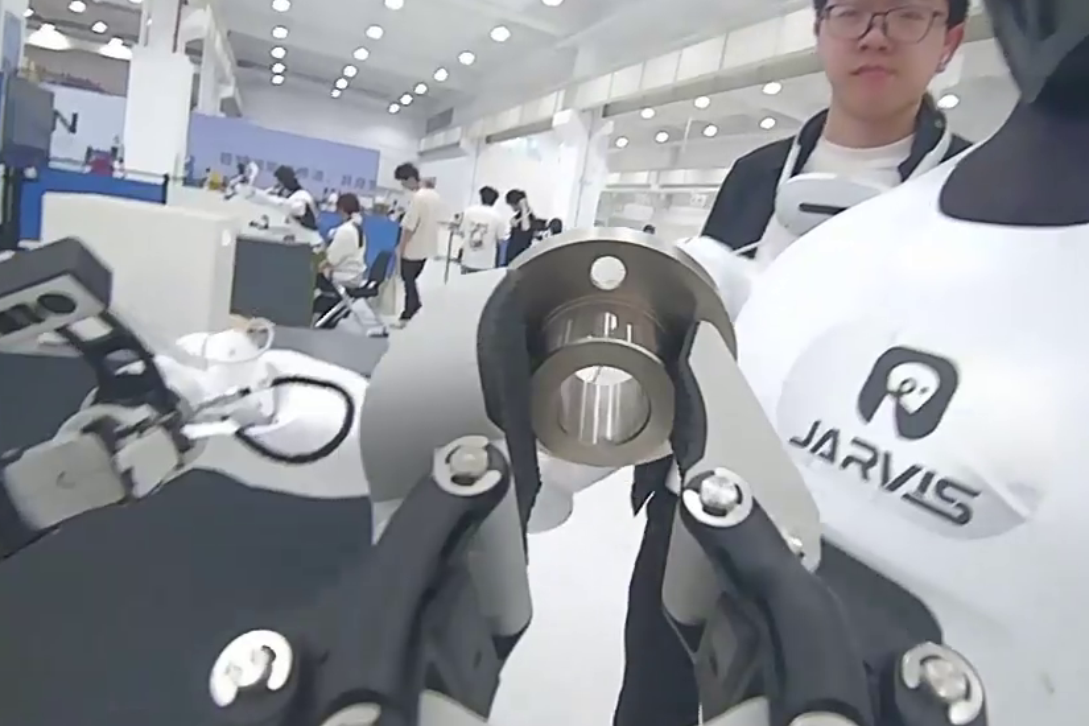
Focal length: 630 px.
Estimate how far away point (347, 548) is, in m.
1.204
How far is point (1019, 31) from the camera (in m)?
0.270
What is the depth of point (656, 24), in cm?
795.2
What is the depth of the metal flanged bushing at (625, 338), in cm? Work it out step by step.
True size ≈ 5.0 cm
Edge pixels: (607, 230), (647, 460)
Size in pixels = √((647 − 607)² + (460 − 230)²) = 233 px
Depth = focal length × true size / size in pixels = 630 × 5.0 / 233 = 13.5 cm
